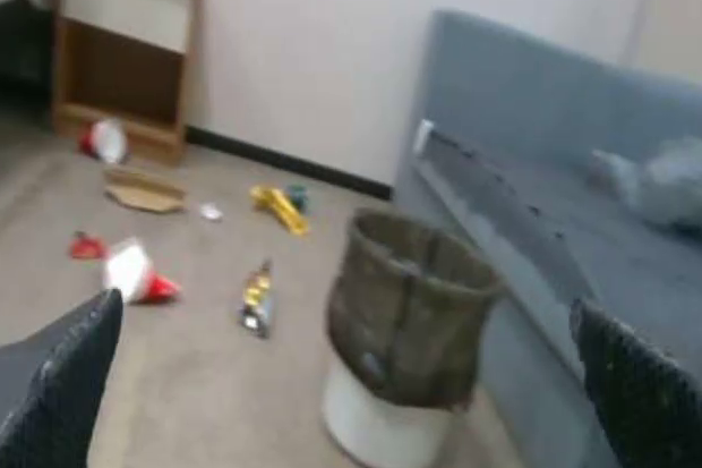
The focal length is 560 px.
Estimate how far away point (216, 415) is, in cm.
88.3
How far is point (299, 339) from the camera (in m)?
1.145
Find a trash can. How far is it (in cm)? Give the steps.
Pixel: (414, 290)
Opposite edges: (327, 327), (476, 366)
Apparent span = √((476 − 327)² + (366 − 327)²) = 154 px
Real span ≈ 22.7 cm
Depth = focal length × real span / apparent span = 560 × 22.7 / 154 = 82.5 cm
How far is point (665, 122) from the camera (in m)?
1.606
